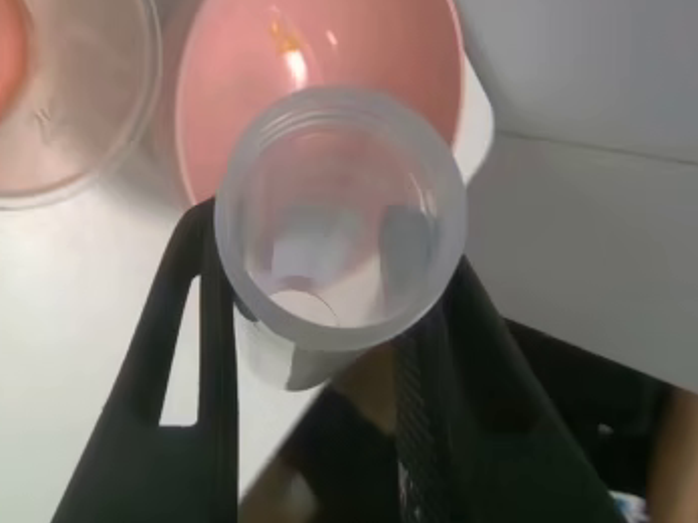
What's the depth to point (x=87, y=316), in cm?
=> approximately 28.9 cm
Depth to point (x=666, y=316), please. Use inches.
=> approximately 23.2 in
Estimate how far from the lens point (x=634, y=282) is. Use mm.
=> approximately 570 mm
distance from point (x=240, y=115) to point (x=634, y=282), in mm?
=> approximately 397 mm
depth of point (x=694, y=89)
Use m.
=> approximately 0.352 m
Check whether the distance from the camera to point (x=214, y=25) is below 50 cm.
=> yes
